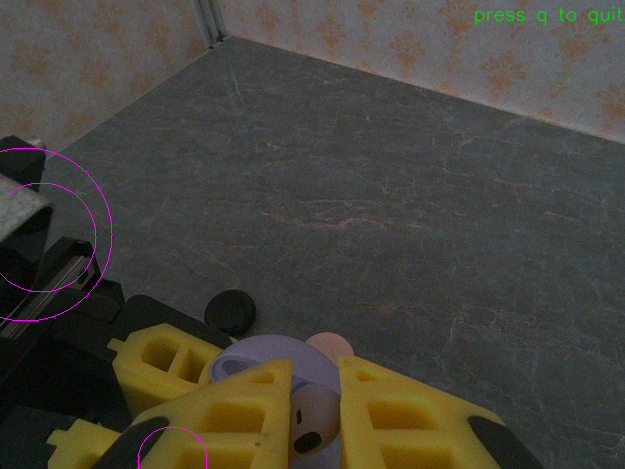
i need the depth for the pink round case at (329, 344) 328 millimeters or so.
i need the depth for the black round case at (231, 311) About 358 millimeters from the camera.
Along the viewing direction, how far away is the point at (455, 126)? About 511 millimeters from the camera.
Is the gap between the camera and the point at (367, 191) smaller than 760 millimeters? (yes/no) yes
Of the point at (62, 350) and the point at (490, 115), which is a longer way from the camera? It's the point at (490, 115).
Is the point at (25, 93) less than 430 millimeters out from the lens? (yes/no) no
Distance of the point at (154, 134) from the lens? 578 millimeters.
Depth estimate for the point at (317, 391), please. It's roughly 86 millimeters from the lens.
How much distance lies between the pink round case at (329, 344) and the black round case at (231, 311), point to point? Around 98 millimeters.
